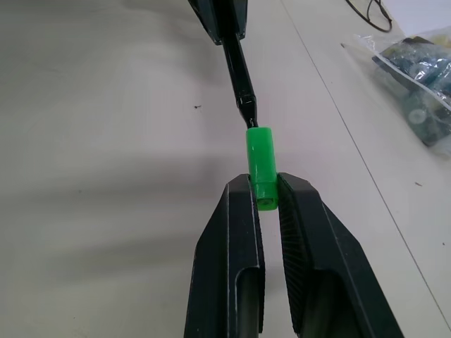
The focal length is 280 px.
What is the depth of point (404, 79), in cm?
37.1
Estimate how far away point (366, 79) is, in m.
0.410
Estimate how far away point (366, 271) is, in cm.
6.1
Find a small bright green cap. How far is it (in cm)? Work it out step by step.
Location: (260, 155)
Opposite edges: (257, 127), (268, 210)
Size in pixels = sqrt((268 - 257)**2 + (210 - 127)**2) = 84 px
Actual size ~ 3.2 cm
Distance = focal length * actual size / size in pixels = 280 * 3.2 / 84 = 10.7 cm
